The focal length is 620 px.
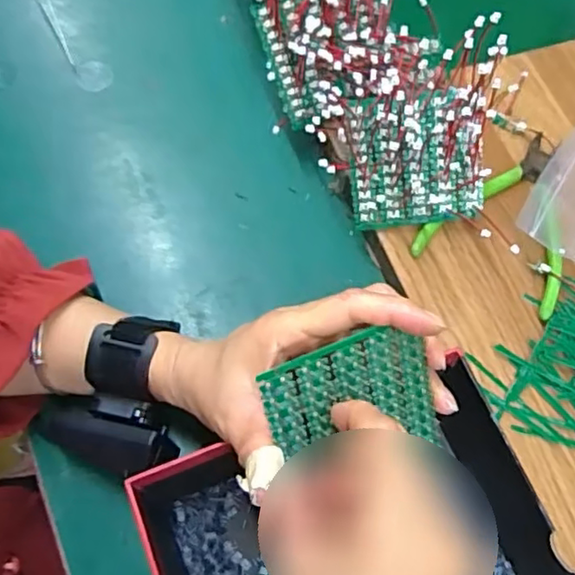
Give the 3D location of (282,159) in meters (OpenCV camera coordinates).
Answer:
(-0.002, -0.095, 0.490)

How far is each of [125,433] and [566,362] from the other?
0.276m

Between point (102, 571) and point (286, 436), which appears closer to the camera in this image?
point (286, 436)

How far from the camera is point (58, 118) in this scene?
503mm

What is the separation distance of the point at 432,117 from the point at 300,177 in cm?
11.8

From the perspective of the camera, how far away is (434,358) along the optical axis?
295 mm

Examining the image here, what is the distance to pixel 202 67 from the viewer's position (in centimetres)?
53.2

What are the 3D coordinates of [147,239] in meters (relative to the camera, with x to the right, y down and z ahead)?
(-0.098, -0.032, 0.462)

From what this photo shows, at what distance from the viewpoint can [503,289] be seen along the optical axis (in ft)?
1.358

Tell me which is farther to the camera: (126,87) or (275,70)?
(126,87)

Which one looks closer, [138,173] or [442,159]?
[442,159]

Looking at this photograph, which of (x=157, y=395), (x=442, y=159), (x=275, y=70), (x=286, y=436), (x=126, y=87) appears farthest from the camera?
(x=126, y=87)

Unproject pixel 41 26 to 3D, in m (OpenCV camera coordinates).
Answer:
(-0.191, -0.203, 0.545)

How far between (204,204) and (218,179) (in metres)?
0.024

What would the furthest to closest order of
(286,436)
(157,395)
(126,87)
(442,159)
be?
(126,87) > (442,159) > (157,395) > (286,436)

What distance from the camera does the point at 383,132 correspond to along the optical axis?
41.0 cm

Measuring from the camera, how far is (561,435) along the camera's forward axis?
366mm

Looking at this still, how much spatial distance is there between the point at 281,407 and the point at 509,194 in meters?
0.278

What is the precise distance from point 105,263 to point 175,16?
9.25 inches

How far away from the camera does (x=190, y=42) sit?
543 mm

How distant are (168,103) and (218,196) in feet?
0.312

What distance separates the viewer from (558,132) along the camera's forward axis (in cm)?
47.8

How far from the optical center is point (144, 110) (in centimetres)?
51.4
